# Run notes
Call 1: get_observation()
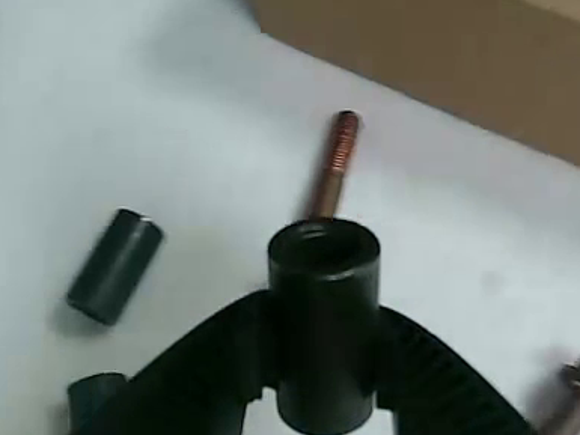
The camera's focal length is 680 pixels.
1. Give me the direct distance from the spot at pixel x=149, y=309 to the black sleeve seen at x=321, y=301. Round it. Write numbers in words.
twelve centimetres
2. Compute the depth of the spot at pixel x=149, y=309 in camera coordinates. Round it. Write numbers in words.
twenty-two centimetres
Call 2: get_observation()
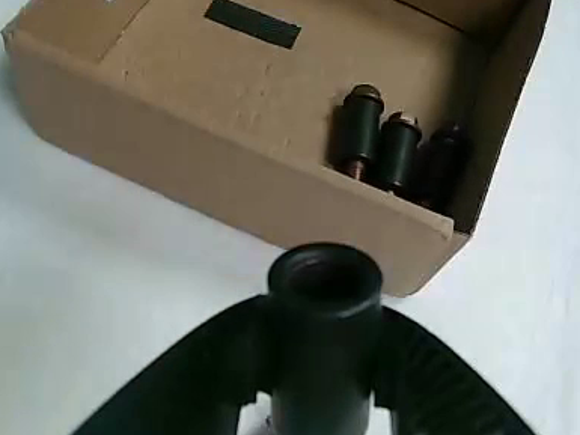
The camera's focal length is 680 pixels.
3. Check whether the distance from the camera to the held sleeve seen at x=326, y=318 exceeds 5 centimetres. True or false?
true
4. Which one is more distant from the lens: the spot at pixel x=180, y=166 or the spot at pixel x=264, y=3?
the spot at pixel x=264, y=3
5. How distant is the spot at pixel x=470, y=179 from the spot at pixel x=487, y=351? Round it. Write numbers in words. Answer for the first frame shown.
six centimetres
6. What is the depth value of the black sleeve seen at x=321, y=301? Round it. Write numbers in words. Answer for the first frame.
eleven centimetres
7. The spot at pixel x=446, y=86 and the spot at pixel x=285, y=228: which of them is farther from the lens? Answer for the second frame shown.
the spot at pixel x=446, y=86
